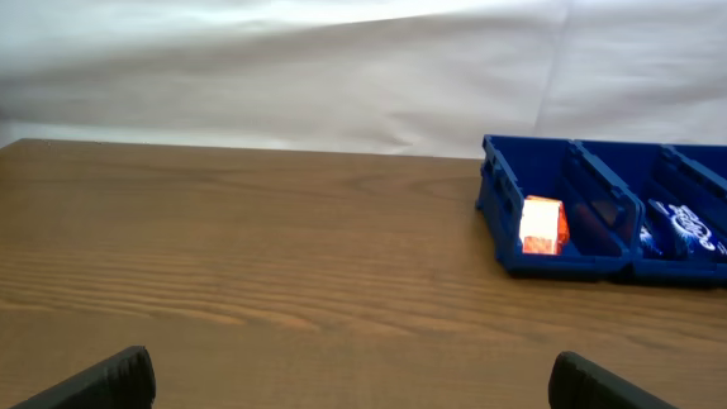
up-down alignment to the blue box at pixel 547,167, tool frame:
8cm down.
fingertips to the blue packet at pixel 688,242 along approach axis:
26cm.
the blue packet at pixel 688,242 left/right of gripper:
Right.
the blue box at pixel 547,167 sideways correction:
21cm to the right.
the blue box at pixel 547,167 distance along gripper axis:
39cm.
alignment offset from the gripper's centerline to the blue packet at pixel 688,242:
29cm to the right, 10cm down.
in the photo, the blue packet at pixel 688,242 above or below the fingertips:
Above.
